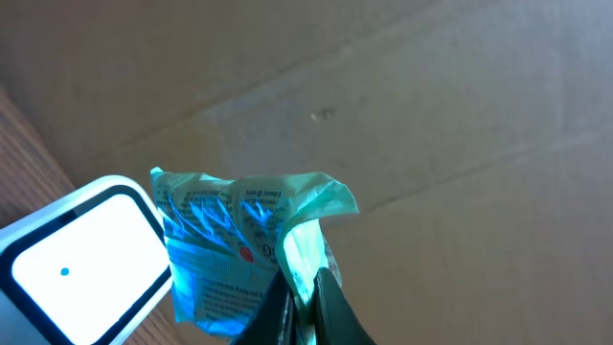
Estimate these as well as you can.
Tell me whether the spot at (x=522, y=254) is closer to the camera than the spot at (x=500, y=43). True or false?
false

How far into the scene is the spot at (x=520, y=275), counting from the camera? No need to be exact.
Around 0.30 m.

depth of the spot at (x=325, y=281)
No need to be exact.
I'd estimate 0.08 m.

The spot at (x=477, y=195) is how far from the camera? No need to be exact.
It's roughly 0.28 m from the lens.

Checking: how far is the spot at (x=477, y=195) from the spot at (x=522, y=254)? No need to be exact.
Close to 0.08 m.

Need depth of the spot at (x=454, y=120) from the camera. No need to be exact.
The depth is 0.27 m.

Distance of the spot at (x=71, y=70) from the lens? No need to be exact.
Somewhere near 0.27 m.

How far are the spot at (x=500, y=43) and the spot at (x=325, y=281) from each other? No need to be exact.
Somewhere around 0.26 m.

